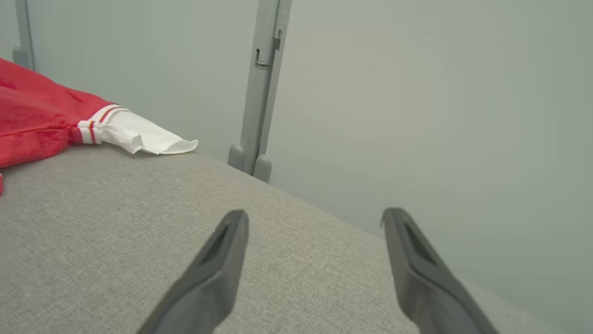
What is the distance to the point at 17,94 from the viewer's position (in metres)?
0.359

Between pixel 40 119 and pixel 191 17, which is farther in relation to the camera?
pixel 191 17

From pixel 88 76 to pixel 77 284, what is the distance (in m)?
0.980

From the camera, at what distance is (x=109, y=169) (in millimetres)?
344

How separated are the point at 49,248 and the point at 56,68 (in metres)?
1.097

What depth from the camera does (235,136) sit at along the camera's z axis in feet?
2.506

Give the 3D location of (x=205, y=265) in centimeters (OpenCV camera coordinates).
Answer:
(-2.2, 2.4, 8.5)

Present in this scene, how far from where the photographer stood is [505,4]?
0.456 metres

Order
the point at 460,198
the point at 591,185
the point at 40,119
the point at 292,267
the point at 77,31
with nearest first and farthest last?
the point at 292,267 → the point at 40,119 → the point at 591,185 → the point at 460,198 → the point at 77,31

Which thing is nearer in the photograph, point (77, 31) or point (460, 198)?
point (460, 198)

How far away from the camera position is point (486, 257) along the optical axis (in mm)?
545

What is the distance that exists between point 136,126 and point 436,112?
422mm

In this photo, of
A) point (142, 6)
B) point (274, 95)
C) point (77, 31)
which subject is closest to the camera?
point (274, 95)

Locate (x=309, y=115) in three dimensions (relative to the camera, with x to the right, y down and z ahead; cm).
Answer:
(2.5, -9.6, 66.3)

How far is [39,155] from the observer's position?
32.9 cm

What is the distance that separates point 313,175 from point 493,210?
322 mm

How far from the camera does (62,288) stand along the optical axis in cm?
20.5

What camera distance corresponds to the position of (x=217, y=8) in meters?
0.697

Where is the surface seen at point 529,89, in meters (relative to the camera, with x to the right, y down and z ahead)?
(0.314, -0.105, 0.463)

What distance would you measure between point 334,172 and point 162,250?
1.468 ft

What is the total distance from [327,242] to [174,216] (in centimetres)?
13.7

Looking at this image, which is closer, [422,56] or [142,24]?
[422,56]

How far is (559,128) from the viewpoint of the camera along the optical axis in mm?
454
